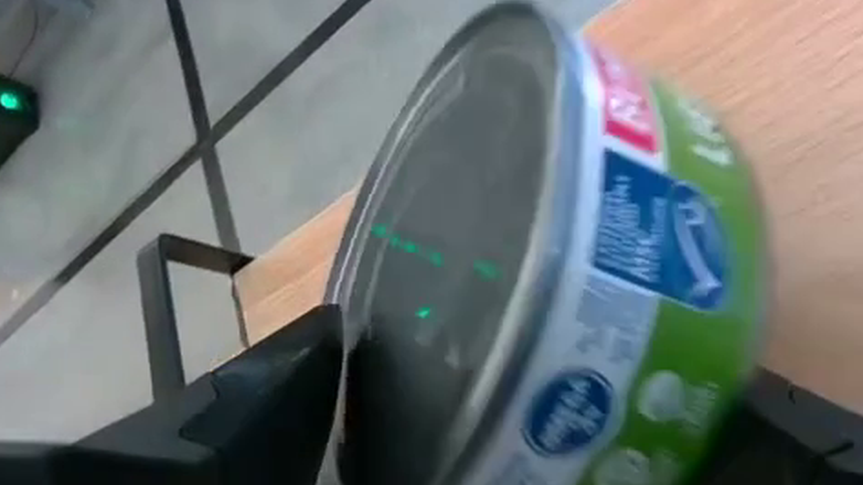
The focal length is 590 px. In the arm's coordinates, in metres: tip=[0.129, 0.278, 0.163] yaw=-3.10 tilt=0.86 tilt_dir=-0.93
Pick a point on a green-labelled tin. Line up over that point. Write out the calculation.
Green-labelled tin: pixel (564, 284)
Going straight down, the gripper lands at: (474, 340)
Gap right in the picture ≈ 0.030 m
Gap up in the picture ≈ -0.001 m
Picture right, in the arm's axes = (cos(yaw), sin(yaw)) = (cos(-3.10), sin(-3.10)) = (-0.999, -0.042)
Picture up, in the arm's axes = (-sin(yaw), cos(yaw)) = (0.042, -0.999)
Move = gap right × picture right + gap up × picture up = 0.030 × (-0.999, -0.042) + (-0.001) × (0.042, -0.999) = (-0.030, 0.000) m
New position = tip + move = (0.129, 0.278) + (-0.030, 0.000) = (0.099, 0.278) m
Distance to move = √((-0.030)² + 0.000²) = 0.030 m
Lined up before the move (within 0.02 m)? 0.030 ≥ 0.02, so no
